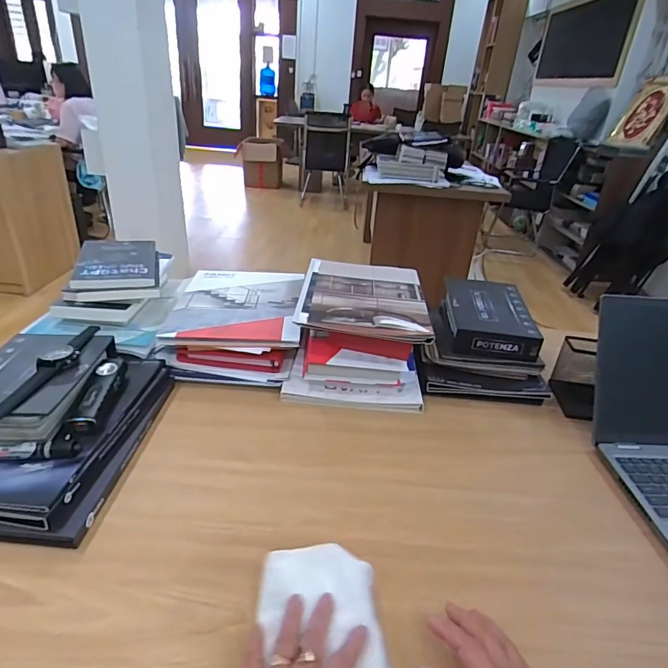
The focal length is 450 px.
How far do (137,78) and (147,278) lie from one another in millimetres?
1566

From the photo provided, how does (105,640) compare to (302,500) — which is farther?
(302,500)

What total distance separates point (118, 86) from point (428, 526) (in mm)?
2147

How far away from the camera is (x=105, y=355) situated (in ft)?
2.246

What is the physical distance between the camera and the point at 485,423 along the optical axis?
2.377 feet

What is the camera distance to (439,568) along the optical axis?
492 mm

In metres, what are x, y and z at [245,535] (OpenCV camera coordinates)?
(-0.100, 0.226, 0.511)

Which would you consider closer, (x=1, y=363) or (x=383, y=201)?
(x=1, y=363)

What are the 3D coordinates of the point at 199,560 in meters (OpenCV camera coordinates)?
(-0.143, 0.241, 0.483)

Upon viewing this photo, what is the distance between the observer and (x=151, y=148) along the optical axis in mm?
2032

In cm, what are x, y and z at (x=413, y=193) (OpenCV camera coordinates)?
(39.9, -70.8, 228.7)

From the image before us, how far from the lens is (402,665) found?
42.6cm

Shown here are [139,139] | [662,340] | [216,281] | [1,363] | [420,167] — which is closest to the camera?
[1,363]

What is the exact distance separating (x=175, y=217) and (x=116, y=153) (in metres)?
0.383

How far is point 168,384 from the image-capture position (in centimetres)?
71.3

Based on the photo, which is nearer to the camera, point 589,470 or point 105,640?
point 105,640

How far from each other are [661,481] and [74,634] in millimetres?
714

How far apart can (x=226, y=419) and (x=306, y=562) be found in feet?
0.891

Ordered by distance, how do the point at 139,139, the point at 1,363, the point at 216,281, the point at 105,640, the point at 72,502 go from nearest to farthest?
the point at 105,640
the point at 72,502
the point at 1,363
the point at 216,281
the point at 139,139

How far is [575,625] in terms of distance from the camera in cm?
47.7

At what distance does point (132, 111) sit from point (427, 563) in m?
2.139

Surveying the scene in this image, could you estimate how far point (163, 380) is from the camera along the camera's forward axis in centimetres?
70.2

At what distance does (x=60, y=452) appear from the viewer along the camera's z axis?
0.526 m
